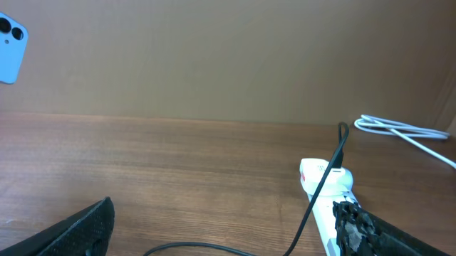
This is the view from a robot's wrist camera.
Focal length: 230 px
Could you work out how far sideways the hand must move to line up with the phone located at [13, 31]? No need to be exact.

231 millimeters left

Find the gripper-frame vertical offset from the pointing axis to the phone located at [13, 31]. No need to be exact.

62 millimeters up

How deep is the phone located at [13, 31] relative to the fingertips, in the gripper's pointing direction? No need to be exact.

196 millimeters

